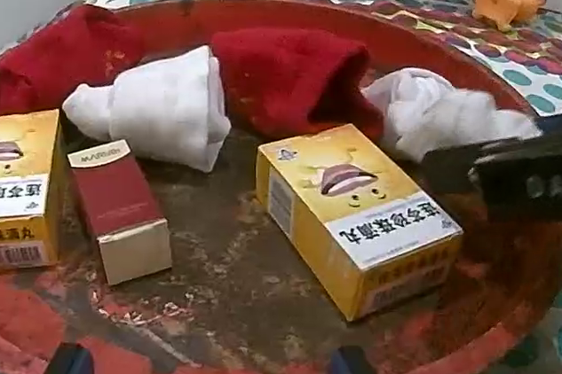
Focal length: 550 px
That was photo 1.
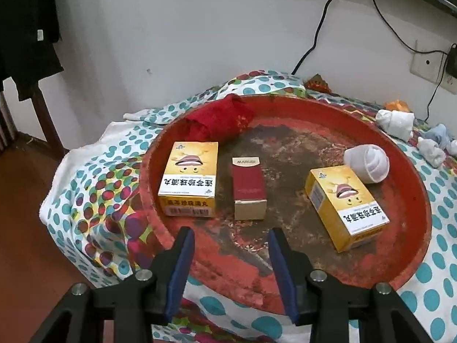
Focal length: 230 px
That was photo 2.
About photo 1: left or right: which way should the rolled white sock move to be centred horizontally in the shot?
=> Right
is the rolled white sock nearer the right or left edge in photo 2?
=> Right
